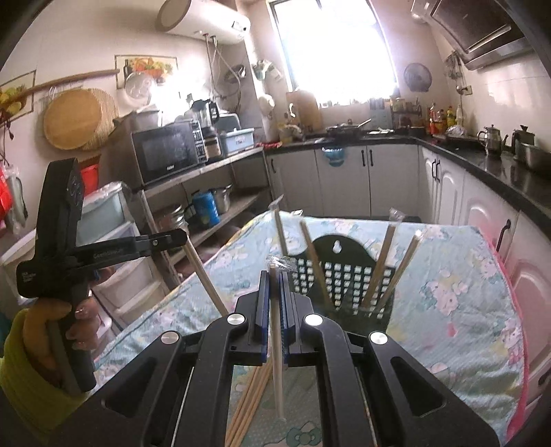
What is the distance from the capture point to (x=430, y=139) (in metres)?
1.025

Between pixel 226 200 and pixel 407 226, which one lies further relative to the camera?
pixel 226 200

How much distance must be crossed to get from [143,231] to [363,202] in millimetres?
1558

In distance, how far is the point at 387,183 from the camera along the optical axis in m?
1.451

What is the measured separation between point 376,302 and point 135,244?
0.291 meters

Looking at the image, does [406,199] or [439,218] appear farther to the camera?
[406,199]

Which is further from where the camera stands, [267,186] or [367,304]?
[267,186]

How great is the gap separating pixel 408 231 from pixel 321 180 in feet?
4.035

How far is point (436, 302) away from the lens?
284 mm

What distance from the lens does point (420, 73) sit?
121.8cm

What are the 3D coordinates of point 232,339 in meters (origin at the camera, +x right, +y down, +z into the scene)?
(-0.015, 0.042, 0.069)

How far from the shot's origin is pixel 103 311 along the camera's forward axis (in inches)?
26.11

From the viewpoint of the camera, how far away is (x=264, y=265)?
20.81 inches

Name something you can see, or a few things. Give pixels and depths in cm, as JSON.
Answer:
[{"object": "dark green slotted utensil basket", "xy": [344, 272], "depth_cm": 29.3}, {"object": "teal cartoon-print cloth", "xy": [448, 292], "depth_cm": 29.0}, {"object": "microwave", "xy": [165, 155], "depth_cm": 92.4}]

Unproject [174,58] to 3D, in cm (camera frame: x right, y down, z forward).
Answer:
(-80.9, -137.8, 117.1)

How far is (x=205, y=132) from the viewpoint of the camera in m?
1.198

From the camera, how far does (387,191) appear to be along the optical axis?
1.480 metres

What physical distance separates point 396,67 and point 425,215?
1.471m
